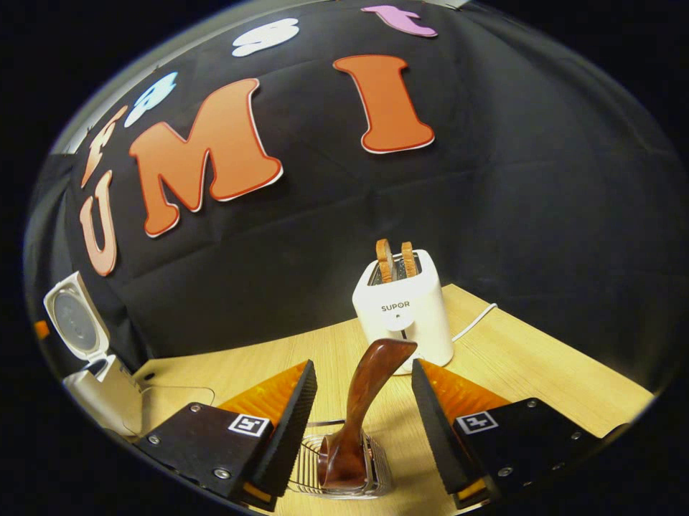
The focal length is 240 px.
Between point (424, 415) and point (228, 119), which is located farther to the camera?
point (228, 119)

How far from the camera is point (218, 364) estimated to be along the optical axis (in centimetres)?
47.7

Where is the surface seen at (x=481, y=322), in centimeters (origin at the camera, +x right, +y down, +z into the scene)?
(25.2, 13.5, 35.4)

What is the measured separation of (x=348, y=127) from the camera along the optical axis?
37.7cm

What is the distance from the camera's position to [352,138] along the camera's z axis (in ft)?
1.266

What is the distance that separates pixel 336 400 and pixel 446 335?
19.9 centimetres

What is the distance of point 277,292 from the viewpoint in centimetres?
48.7

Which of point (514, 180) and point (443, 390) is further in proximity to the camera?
point (514, 180)

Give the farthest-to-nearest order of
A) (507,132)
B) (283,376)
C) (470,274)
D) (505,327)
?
(470,274), (507,132), (505,327), (283,376)

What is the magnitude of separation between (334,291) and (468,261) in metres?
0.338

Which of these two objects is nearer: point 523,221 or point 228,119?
point 228,119

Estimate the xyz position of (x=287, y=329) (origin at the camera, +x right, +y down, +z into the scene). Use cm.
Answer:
(-14.2, 19.7, 52.9)

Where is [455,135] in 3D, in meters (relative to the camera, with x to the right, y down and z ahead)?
(0.238, -0.310, 0.397)

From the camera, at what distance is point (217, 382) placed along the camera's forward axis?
0.396m

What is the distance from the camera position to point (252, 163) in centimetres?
37.4

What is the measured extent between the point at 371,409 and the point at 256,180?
46.7 cm

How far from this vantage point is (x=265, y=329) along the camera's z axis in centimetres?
52.3

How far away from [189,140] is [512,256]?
0.779 m

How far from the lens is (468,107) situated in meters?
0.370

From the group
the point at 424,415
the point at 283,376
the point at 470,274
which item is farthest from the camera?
the point at 470,274

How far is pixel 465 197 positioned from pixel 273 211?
0.413 meters

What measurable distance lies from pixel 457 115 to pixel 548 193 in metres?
0.285

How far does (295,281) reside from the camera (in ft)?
1.581
